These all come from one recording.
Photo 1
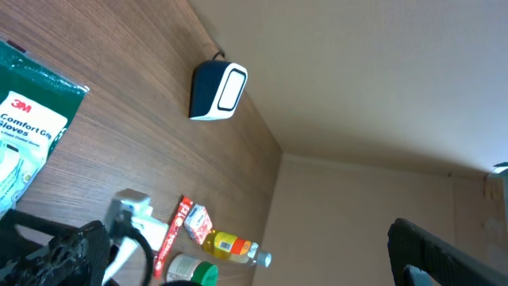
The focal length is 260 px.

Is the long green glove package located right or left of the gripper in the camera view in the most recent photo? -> left
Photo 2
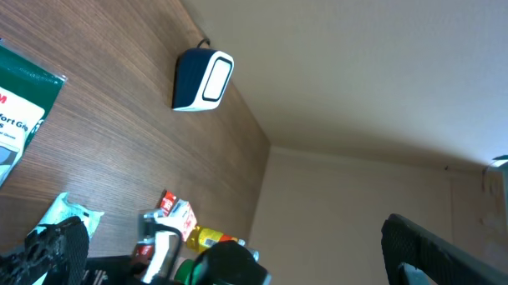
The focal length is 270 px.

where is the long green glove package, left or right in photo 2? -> left
